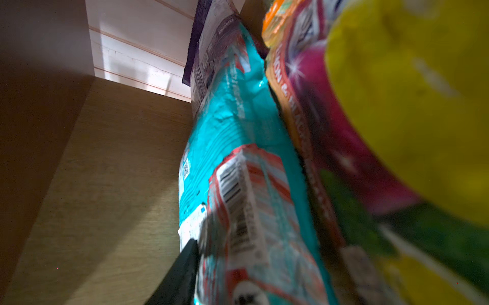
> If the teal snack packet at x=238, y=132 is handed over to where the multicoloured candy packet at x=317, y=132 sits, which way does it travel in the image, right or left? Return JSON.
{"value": "right"}
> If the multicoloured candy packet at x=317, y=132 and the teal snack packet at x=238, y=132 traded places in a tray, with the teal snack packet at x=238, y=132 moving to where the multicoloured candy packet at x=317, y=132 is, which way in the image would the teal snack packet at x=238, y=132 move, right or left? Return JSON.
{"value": "right"}
